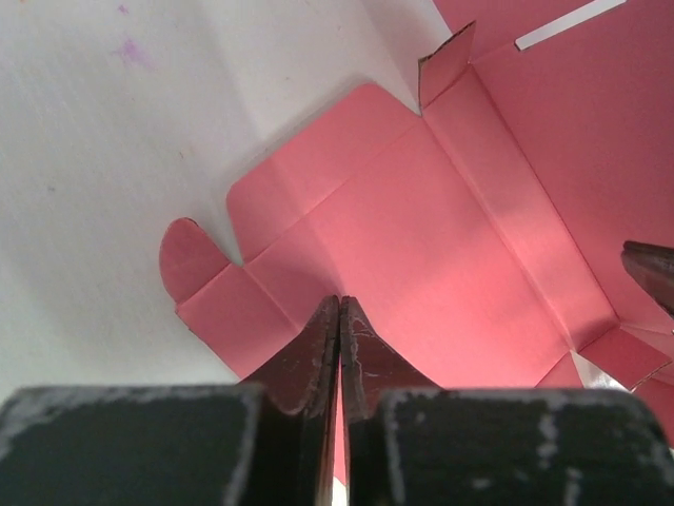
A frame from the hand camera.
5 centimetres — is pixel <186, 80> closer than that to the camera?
no
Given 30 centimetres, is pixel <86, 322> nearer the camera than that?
yes
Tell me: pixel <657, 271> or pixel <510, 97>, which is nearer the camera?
pixel <657, 271>
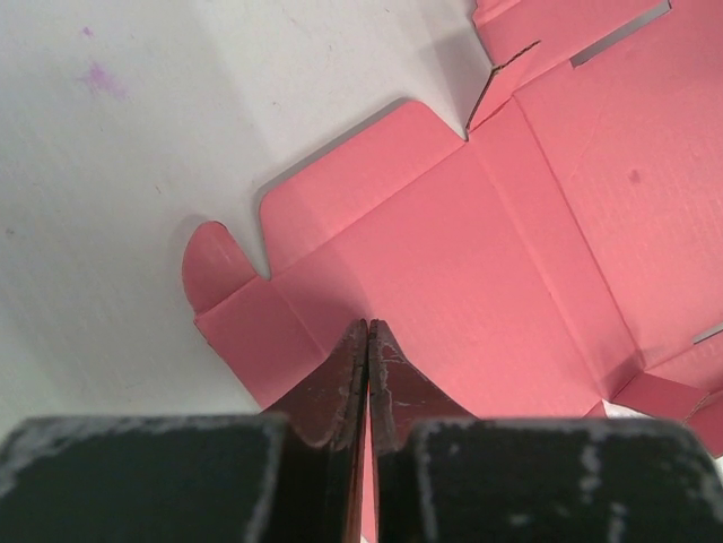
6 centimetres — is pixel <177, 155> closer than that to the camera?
no
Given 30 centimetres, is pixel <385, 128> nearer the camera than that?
yes
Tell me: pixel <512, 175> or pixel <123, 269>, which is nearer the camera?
pixel <123, 269>
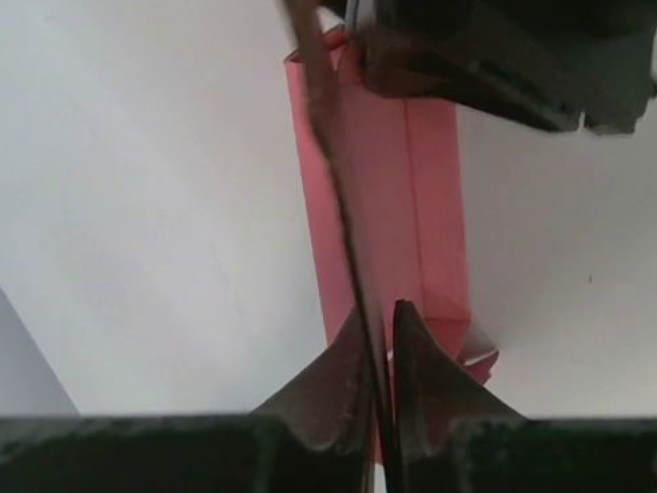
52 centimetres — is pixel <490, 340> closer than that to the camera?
yes
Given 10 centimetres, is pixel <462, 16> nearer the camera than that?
yes
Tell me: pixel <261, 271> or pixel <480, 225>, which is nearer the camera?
pixel <480, 225>
